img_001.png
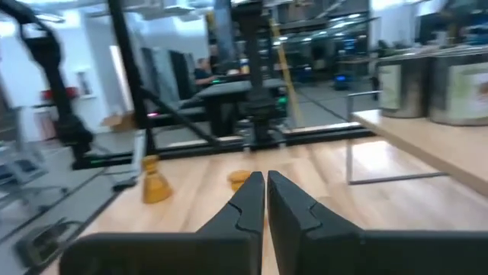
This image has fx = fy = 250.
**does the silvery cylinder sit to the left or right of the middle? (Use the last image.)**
right

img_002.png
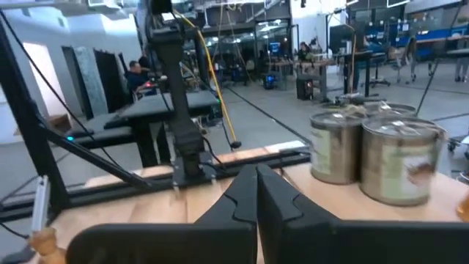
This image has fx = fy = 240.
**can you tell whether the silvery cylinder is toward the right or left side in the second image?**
right

